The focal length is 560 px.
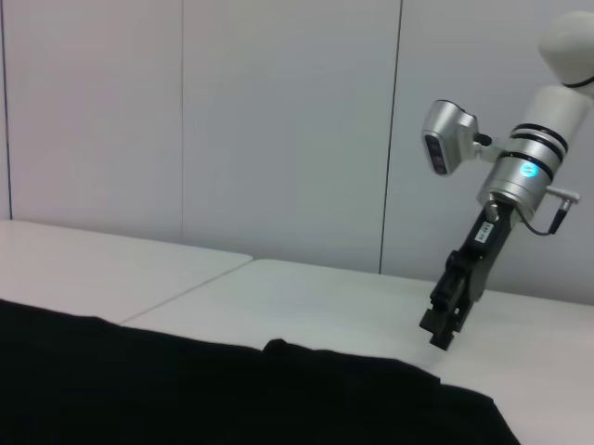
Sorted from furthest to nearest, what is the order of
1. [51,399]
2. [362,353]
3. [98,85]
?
[98,85], [362,353], [51,399]

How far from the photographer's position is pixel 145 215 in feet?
3.38

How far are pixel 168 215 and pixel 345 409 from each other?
639mm

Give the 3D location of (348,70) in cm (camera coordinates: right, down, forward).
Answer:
(8.8, -23.8, 86.8)

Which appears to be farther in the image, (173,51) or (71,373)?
(173,51)

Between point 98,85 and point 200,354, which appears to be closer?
point 200,354

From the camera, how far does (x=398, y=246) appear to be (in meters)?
0.89

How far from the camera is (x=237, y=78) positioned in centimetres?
92.6

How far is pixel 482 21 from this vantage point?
0.80 metres

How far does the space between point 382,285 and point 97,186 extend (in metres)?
0.57

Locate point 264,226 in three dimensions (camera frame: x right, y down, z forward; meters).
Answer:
(-0.044, 0.001, 0.958)

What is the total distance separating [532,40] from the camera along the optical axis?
78.3 centimetres

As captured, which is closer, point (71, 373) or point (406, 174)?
point (71, 373)

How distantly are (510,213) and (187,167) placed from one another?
0.60 metres

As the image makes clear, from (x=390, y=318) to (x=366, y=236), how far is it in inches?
9.59

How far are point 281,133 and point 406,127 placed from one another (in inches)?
7.90

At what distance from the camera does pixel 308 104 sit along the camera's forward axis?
896mm

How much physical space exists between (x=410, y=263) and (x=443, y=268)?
4.9cm

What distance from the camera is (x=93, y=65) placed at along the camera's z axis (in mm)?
1008

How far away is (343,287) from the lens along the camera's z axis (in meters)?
0.80

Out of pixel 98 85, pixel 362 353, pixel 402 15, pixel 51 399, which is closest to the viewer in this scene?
pixel 51 399

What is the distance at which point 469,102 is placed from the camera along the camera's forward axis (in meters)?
0.82

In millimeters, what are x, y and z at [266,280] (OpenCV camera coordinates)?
(-34, 78, 810)
